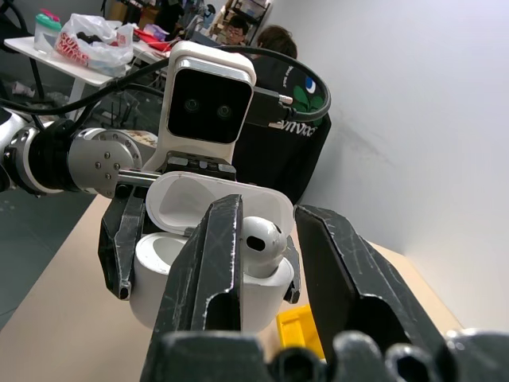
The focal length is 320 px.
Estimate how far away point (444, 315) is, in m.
0.661
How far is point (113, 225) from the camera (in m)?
0.121
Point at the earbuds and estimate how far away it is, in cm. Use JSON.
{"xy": [262, 237], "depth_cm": 10.3}
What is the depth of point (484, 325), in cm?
61.0
